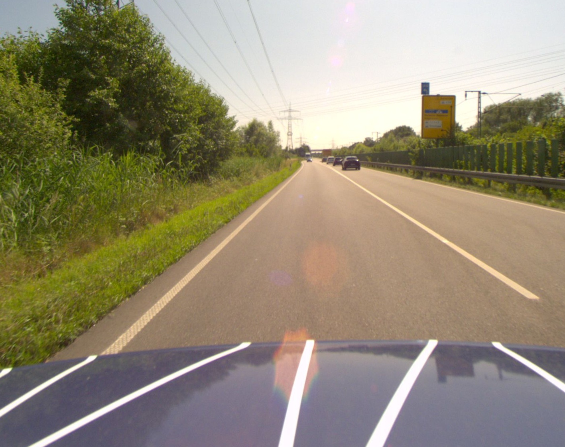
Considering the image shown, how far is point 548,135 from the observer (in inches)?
623

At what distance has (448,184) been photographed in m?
18.0

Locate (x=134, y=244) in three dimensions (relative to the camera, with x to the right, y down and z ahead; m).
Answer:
(-3.03, 0.39, 8.06)

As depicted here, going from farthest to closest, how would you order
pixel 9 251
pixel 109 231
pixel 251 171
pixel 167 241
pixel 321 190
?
pixel 251 171, pixel 321 190, pixel 109 231, pixel 167 241, pixel 9 251

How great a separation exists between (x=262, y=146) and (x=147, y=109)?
38.5 metres

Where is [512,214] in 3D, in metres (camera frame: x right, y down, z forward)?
(6.13, -0.23, 9.27)

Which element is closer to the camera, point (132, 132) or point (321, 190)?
point (132, 132)

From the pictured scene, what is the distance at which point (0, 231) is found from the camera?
19.0 ft

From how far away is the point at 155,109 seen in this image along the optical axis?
13914mm

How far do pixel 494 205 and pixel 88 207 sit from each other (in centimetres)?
1097

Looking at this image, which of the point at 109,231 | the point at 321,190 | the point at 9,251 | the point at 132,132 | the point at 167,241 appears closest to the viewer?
the point at 9,251

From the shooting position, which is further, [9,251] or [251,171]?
[251,171]

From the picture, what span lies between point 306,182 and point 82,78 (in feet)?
46.1

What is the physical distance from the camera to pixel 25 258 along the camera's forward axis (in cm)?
606

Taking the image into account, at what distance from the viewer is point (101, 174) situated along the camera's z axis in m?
8.58

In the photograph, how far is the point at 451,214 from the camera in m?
9.62

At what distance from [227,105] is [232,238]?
2033 cm

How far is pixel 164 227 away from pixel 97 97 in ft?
16.8

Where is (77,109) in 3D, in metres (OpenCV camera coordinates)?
(-6.80, -3.83, 12.26)

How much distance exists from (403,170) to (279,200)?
2015 cm

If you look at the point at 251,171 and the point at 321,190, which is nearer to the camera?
the point at 321,190

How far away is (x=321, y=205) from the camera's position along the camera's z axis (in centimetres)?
1229

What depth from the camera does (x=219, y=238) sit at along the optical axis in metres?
7.94
